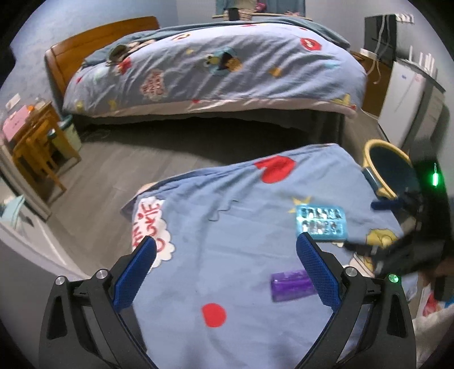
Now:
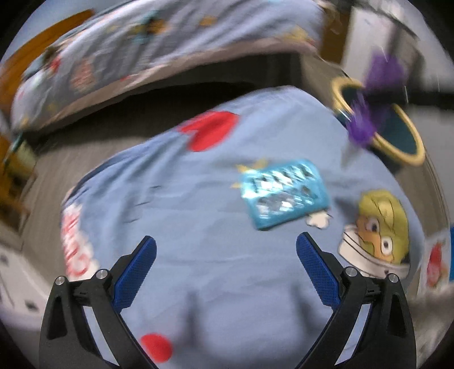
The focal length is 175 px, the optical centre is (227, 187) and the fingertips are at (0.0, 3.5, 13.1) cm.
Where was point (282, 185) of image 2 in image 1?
[320, 217]
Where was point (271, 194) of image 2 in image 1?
[312, 220]
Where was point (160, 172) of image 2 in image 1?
[239, 191]
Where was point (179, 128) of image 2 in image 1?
[252, 162]
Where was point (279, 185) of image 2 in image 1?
[318, 217]
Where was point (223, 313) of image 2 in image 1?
[269, 292]
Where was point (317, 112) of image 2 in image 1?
[350, 168]
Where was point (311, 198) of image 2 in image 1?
[336, 231]
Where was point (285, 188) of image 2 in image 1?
[321, 219]
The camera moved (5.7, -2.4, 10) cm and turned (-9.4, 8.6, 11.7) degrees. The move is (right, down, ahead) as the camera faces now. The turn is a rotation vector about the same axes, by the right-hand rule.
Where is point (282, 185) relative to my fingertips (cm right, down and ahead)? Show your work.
Match in image 1: (320, 217)
Lens distortion: too large to triangulate
Estimated depth ≈ 19.7 cm
Right of the camera ≈ 6.4 cm
Down from the camera ≈ -0.3 cm
Offset = (right, down, depth) − fingertips = (6.4, -0.3, 19.7) − (0.0, 3.5, 13.1) = (6.4, -3.8, 6.6) cm
Is that point where the fingertips would close? no
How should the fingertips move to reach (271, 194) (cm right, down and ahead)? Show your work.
Match in image 1: (312, 220)
Lens distortion: too large to triangulate
Estimated depth ≈ 19.3 cm
Right of the camera ≈ 5.0 cm
Down from the camera ≈ 0.7 cm
Offset = (right, down, depth) − fingertips = (5.0, 0.7, 19.3) − (0.0, 3.5, 13.1) = (5.0, -2.8, 6.2) cm
Is that point where the fingertips would close? no
